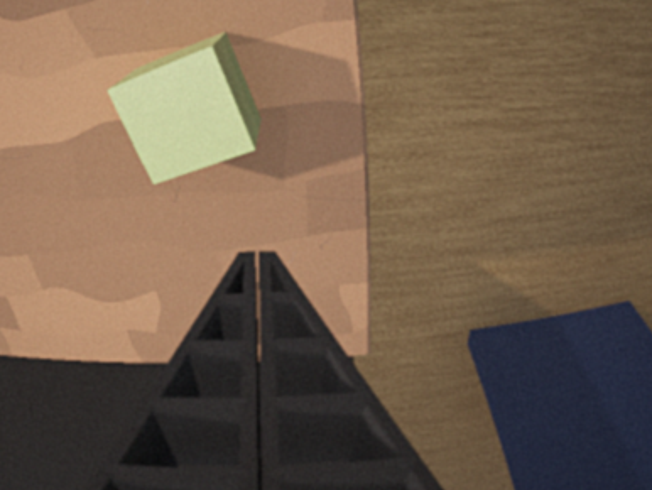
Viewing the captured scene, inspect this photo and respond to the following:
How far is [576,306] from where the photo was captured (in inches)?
60.60

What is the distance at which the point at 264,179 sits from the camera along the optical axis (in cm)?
20.3

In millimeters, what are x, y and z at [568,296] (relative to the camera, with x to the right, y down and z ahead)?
(831, 192, 1508)

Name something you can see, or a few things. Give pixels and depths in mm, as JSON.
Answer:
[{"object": "block", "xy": [188, 108], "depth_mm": 151}]

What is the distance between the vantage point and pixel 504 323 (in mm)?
1549

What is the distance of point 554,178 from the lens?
1.255m

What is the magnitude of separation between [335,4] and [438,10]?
3.207 feet

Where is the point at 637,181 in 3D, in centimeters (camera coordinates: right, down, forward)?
(97.8, -16.4, 127.9)

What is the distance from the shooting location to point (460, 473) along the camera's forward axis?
211.4 centimetres

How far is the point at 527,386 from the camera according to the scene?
1.318m

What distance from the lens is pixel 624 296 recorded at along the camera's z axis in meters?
1.539

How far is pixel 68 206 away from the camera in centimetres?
20.5
